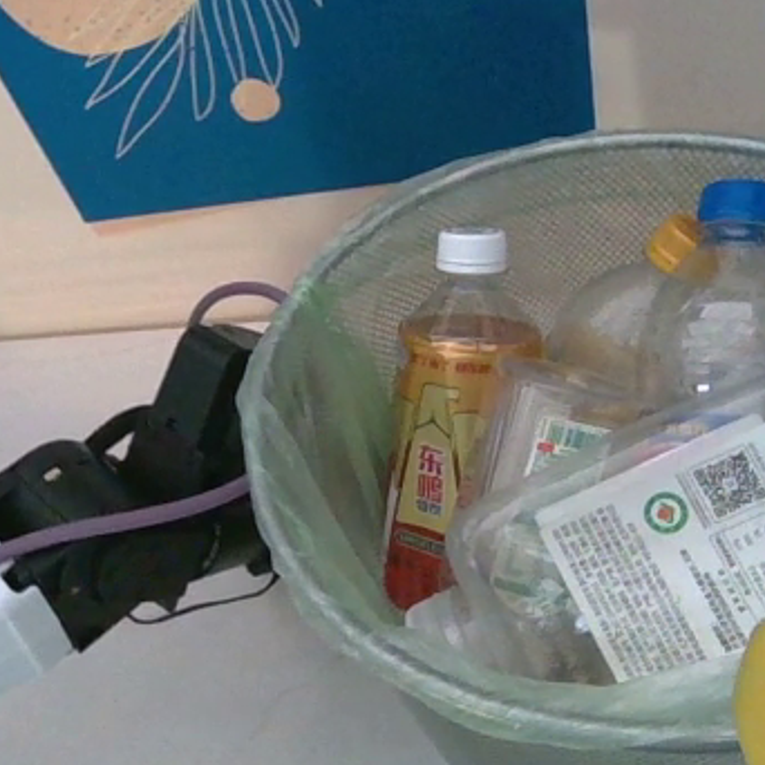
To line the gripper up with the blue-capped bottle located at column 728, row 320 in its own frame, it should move 0.16m to the right and 0.07m down.
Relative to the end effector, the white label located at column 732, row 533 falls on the right.
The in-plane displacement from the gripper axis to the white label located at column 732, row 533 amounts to 0.13m to the right and 0.10m down.
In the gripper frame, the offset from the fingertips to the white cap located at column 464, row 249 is 0.07m to the right, 0.06m down and 0.29m forward.
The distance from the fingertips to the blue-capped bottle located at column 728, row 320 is 0.30m.
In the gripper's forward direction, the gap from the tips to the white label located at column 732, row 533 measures 0.14m.
